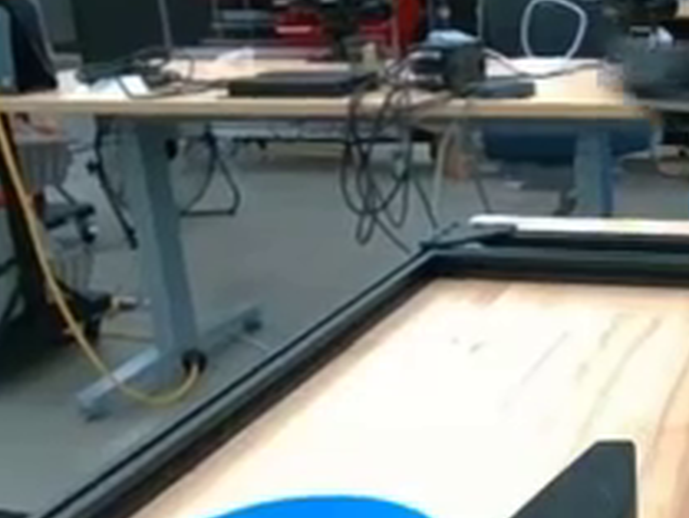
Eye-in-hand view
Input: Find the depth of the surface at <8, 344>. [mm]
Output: about 3771 mm
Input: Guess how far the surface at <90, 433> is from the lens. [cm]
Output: about 319.8 cm
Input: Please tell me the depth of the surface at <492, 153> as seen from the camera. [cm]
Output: about 334.0 cm
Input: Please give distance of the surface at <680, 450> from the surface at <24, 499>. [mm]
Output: about 2565 mm
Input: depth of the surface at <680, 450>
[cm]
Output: about 53.1 cm
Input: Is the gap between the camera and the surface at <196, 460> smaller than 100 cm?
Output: yes
